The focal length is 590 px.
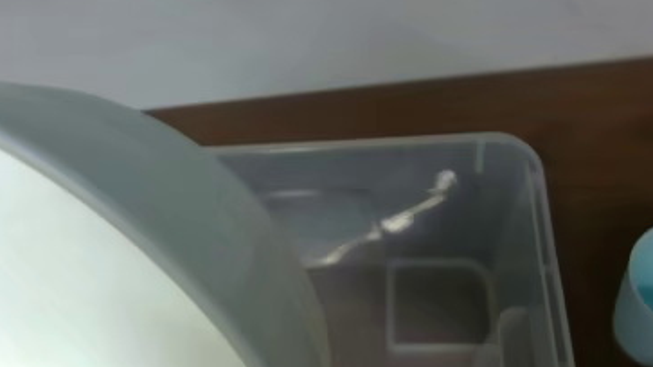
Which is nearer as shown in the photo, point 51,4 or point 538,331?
point 538,331

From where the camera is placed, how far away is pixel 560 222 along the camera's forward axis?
0.447 meters

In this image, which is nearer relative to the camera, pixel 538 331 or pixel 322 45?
pixel 538 331

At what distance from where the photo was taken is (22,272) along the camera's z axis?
0.121 m

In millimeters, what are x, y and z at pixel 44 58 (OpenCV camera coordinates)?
(-246, -108, 512)

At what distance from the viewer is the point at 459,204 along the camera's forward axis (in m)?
0.383

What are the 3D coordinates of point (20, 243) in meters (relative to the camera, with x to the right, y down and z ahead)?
(-0.063, 0.012, 0.119)

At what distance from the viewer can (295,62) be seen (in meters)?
0.520

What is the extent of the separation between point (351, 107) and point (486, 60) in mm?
126

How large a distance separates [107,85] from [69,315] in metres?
0.457

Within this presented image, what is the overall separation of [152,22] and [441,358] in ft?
1.127

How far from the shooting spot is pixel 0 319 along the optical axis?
0.124 m

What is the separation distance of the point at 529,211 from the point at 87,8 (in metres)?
0.368

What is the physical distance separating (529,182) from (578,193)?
167mm

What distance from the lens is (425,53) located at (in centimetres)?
51.6

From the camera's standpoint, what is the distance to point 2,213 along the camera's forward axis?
0.117 meters

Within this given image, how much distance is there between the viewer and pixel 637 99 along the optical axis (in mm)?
502

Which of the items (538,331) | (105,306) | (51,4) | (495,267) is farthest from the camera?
(51,4)

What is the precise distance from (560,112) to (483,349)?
0.226 metres

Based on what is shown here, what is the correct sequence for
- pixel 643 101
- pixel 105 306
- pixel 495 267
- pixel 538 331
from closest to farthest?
1. pixel 105 306
2. pixel 538 331
3. pixel 495 267
4. pixel 643 101

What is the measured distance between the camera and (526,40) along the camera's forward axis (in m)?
0.509

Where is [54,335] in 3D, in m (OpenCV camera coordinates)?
(-0.060, 0.033, 0.125)

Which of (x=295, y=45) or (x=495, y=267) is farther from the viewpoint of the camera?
(x=295, y=45)
